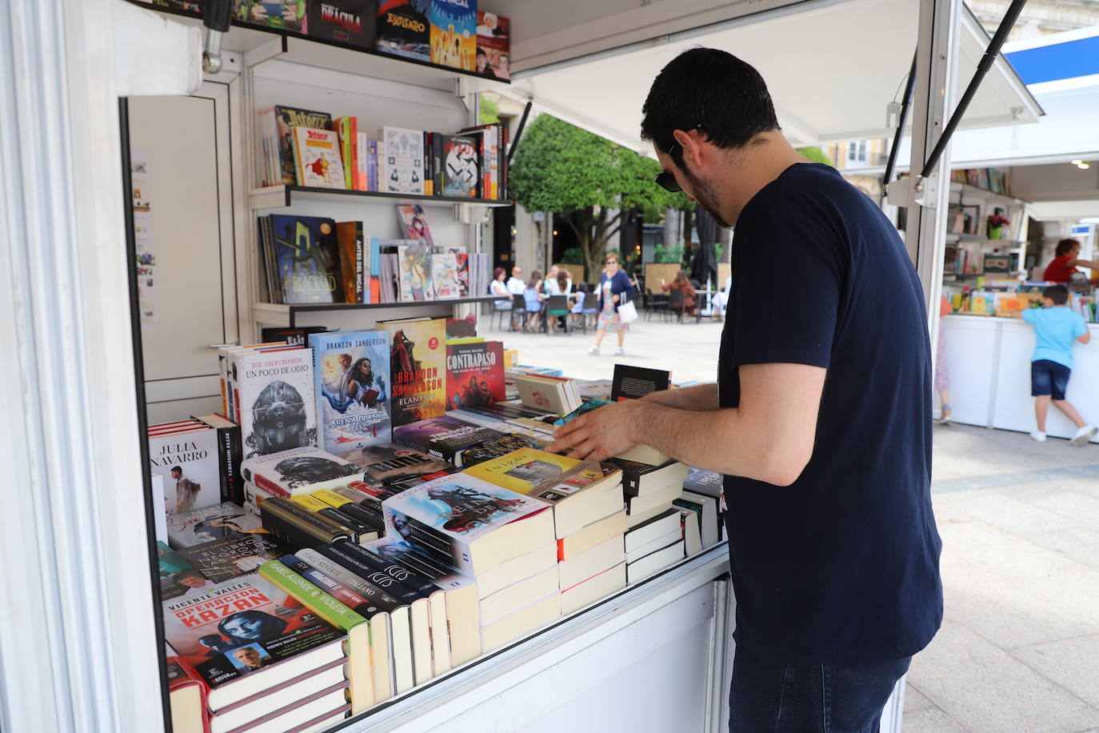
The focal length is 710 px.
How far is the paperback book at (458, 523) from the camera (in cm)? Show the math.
Edge pixels: (394, 495), (542, 548)
True size ≈ 30.0 cm
Size in pixels = sqrt((542 - 394)^2 + (548 - 495)^2) = 157 px
Distance from the camera = focal length * true size / size in pixels = 710 * 30.0 / 157 = 135.7 cm
